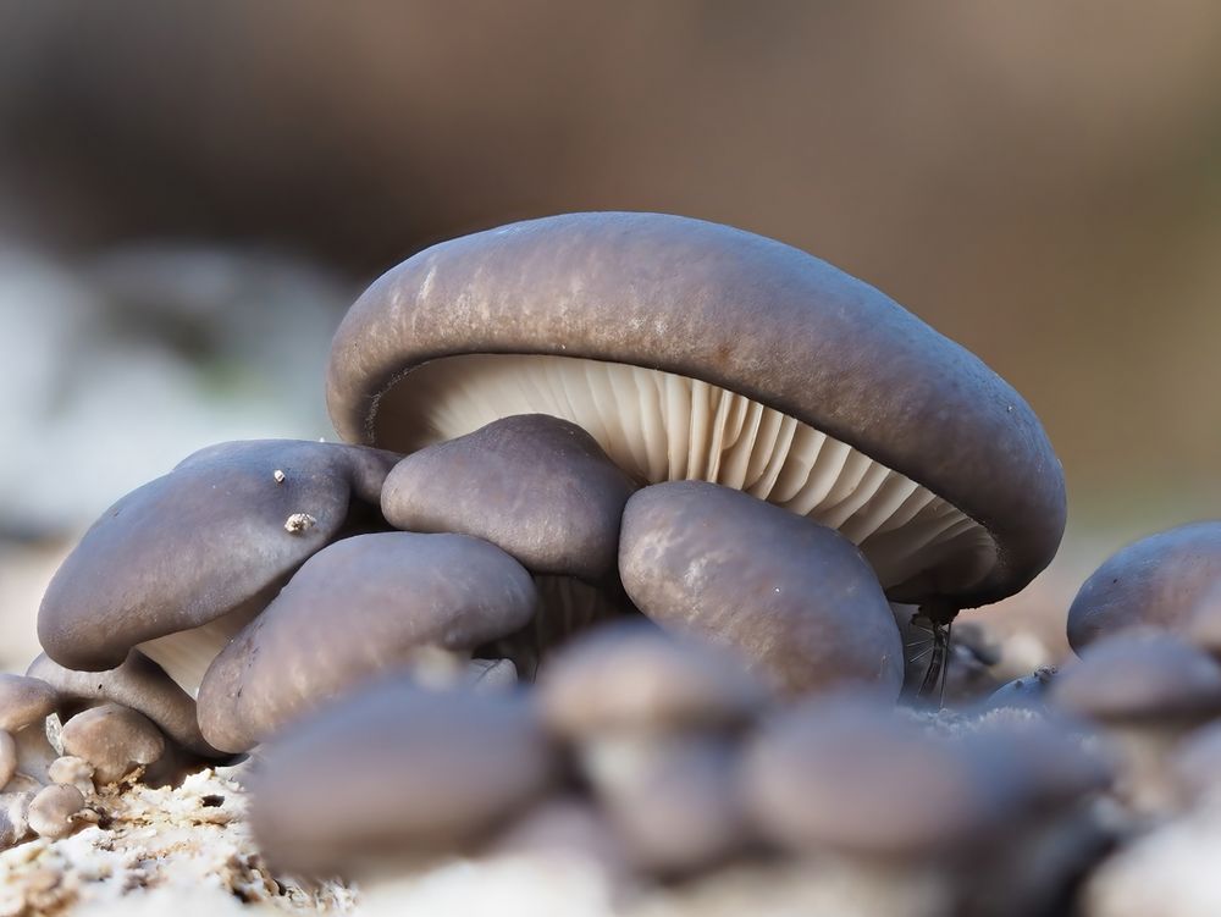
| camera depth of the large mushroom cap at (x=718, y=385) (inches) | 4 |
| longest extent of the large mushroom cap at (x=718, y=385) (inches) | 2 |
